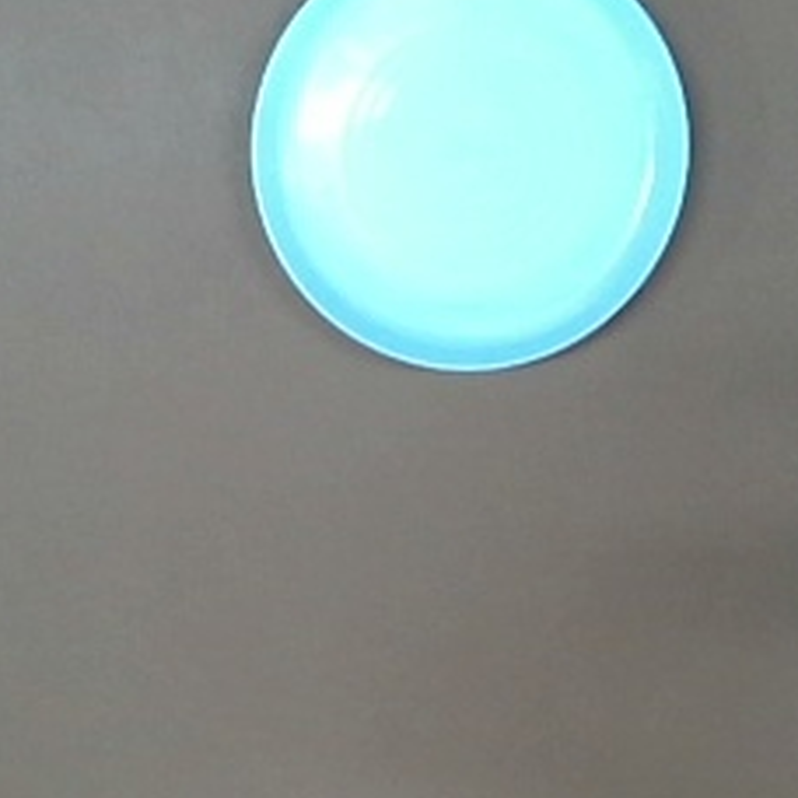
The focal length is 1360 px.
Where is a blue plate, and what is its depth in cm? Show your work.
Position in the image: (467, 110)
Edges: (253, 148), (687, 148)
Span in the image = 687 - 253 = 434 px
Actual span ≈ 18.5 cm
Depth = focal length * actual span / span in the image = 1360 * 18.5 / 434 = 58.0 cm
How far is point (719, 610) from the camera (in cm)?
62.1
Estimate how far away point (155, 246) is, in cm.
61.2
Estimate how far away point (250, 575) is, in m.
0.636
